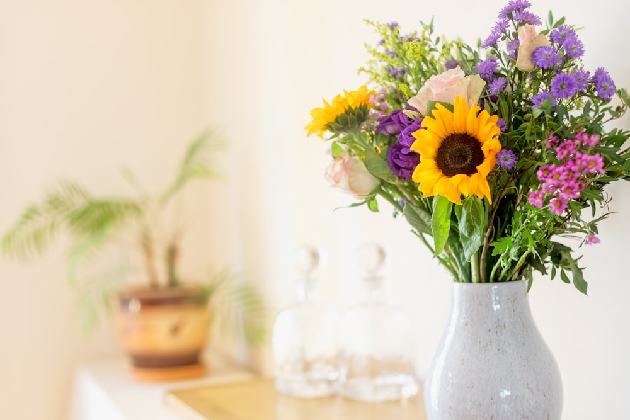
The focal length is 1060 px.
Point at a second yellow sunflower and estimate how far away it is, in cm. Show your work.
Location: (456, 152)
Endpoints: (443, 196), (465, 100)
Apparent span = sqrt((465 - 443)^2 + (196 - 100)^2) = 98 px
True span ≈ 10.7 cm
Distance from the camera = focal length * true span / apparent span = 1060 * 10.7 / 98 = 115.7 cm
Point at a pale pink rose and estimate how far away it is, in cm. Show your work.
Location: (448, 89)
Endpoints: (407, 101), (485, 82)
Apparent span = sqrt((485 - 407)^2 + (101 - 82)^2) = 80 px
True span ≈ 8.8 cm
Distance from the camera = focal length * true span / apparent span = 1060 * 8.8 / 80 = 116.6 cm
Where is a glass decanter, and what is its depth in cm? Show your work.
Location: (376, 342)
Endpoints: (368, 245), (381, 401)
Apparent span = sqrt((381 - 368)^2 + (401 - 245)^2) = 157 px
True span ≈ 24.4 cm
Distance from the camera = focal length * true span / apparent span = 1060 * 24.4 / 157 = 164.7 cm
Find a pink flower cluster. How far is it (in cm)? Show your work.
Location: (567, 171)
Endpoints: (540, 207), (593, 135)
Apparent span = sqrt((593 - 540)^2 + (207 - 135)^2) = 89 px
True span ≈ 9.3 cm
Distance from the camera = focal length * true span / apparent span = 1060 * 9.3 / 89 = 110.8 cm
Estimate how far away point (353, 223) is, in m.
1.881
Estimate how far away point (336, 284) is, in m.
1.952
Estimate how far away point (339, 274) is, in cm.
194.1
